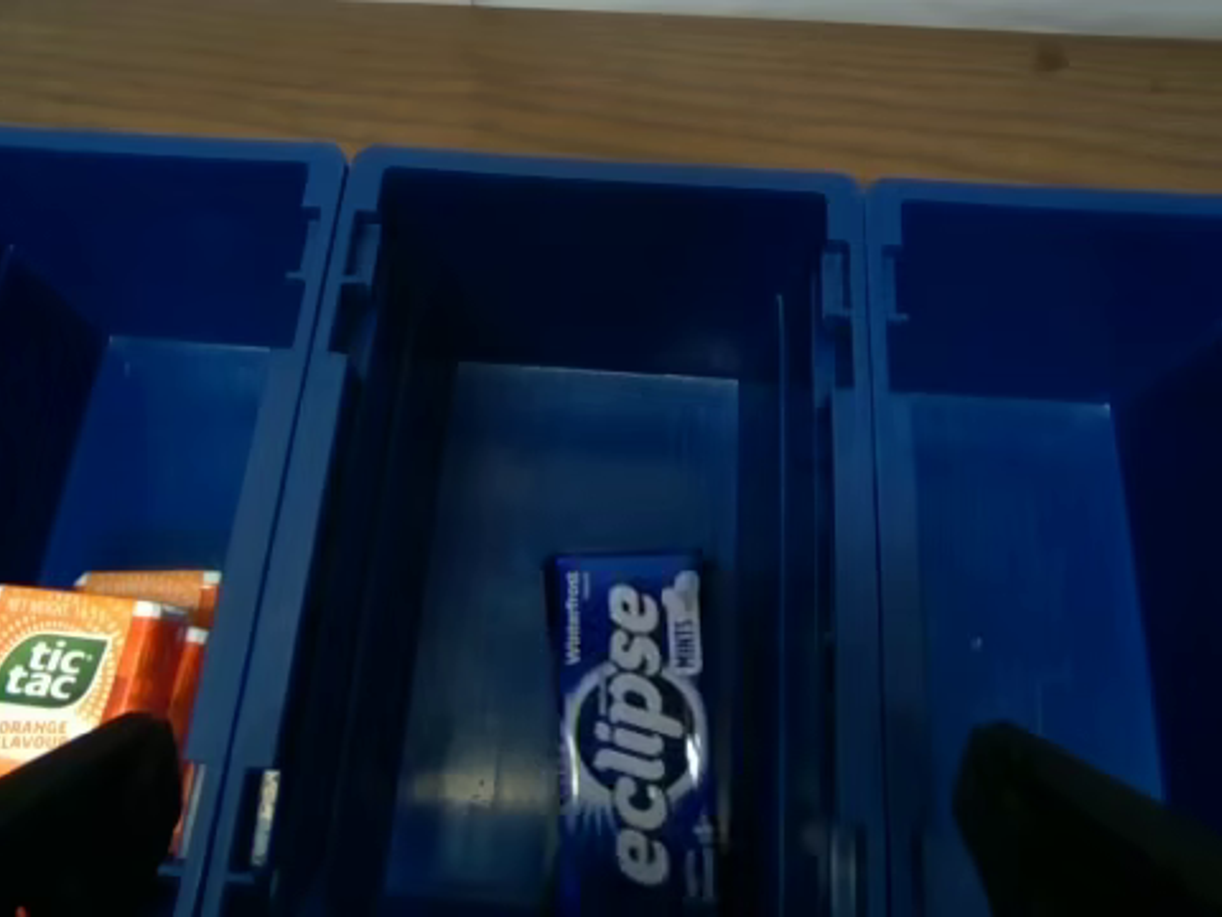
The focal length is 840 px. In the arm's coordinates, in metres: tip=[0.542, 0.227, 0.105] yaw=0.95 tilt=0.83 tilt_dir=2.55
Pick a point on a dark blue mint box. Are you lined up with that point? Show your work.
Dark blue mint box: at (627, 640)
Going straight down, the gripper lands at: (587, 738)
Gap right in the picture ≈ 0.008 m
Gap up in the picture ≈ 0.021 m
Picture right, in the arm's axes = (cos(yaw), sin(yaw)) = (cos(0.95), sin(0.95)) = (0.582, 0.813)
Picture up, in the arm's axes = (-sin(yaw), cos(yaw)) = (-0.813, 0.582)
Move = gap right × picture right + gap up × picture up = 0.008 × (0.582, 0.813) + 0.021 × (-0.813, 0.582) = (-0.012, 0.019) m
Goal = tip + move = (0.542, 0.227) + (-0.012, 0.019) = (0.530, 0.246) m
Length of the move = √((-0.012)² + 0.019²) = 0.022 m
Lined up (within 0.02 m)? 0.022 ≥ 0.02, so no
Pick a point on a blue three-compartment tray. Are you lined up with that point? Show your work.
Blue three-compartment tray: at (996, 411)
Going straight down, the gripper lands at: (587, 738)
Gap right in the picture ≈ 0.108 m
Gap up in the picture ≈ 0.087 m
Picture right, in the arm's axes = (cos(yaw), sin(yaw)) = (cos(0.95), sin(0.95)) = (0.582, 0.813)
Picture up, in the arm's axes = (-sin(yaw), cos(yaw)) = (-0.813, 0.582)
Move = gap right × picture right + gap up × picture up = 0.108 × (0.582, 0.813) + 0.087 × (-0.813, 0.582) = (-0.008, 0.138) m
Goal = tip + move = (0.542, 0.227) + (-0.008, 0.138) = (0.534, 0.365) m
Length of the move = √((-0.008)² + 0.138²) = 0.138 m
Lined up (within 0.02 m)? 0.138 ≥ 0.02, so no
